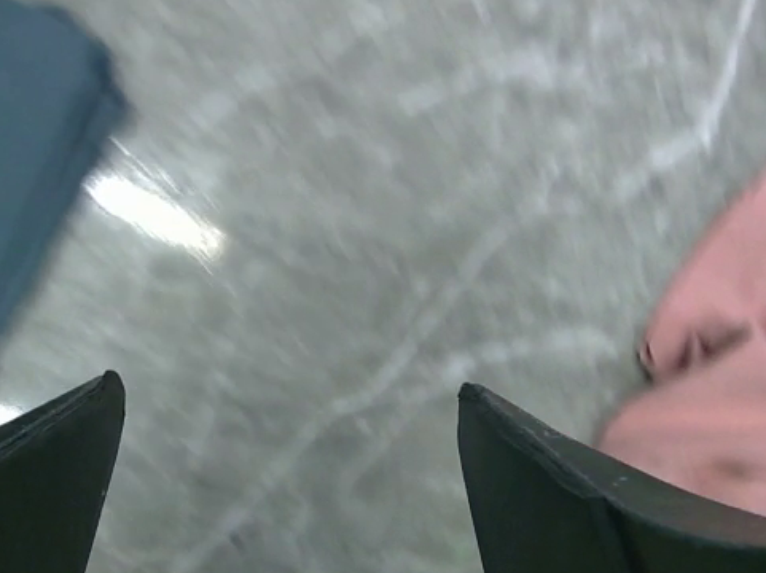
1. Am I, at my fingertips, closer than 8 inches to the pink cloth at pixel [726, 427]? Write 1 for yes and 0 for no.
0
